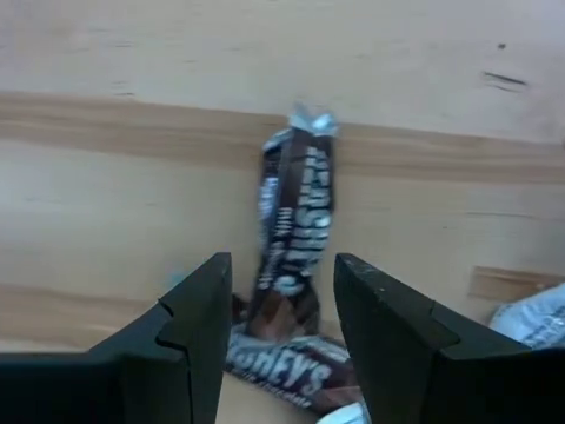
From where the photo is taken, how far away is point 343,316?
0.10m

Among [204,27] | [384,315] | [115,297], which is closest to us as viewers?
[384,315]

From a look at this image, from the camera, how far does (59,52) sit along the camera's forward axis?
0.414 ft

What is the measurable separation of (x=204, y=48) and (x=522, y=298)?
0.14 metres

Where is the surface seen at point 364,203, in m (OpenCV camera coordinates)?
(0.028, -0.003, 0.132)

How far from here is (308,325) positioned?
0.14 meters

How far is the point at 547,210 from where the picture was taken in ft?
0.43

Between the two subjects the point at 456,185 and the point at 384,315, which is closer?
the point at 384,315

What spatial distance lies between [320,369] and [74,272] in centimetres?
9.9

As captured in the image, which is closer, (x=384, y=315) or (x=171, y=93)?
(x=384, y=315)

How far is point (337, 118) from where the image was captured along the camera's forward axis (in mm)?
127

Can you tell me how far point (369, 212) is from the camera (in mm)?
133

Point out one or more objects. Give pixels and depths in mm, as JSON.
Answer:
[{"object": "dark brown candy", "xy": [288, 240], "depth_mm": 122}]

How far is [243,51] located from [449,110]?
6.9 centimetres

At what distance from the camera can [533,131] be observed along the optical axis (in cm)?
12.6

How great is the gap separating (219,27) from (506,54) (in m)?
0.09

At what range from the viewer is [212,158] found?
131 millimetres

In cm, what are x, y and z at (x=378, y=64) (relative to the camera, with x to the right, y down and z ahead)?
(3.0, -4.7, 12.4)
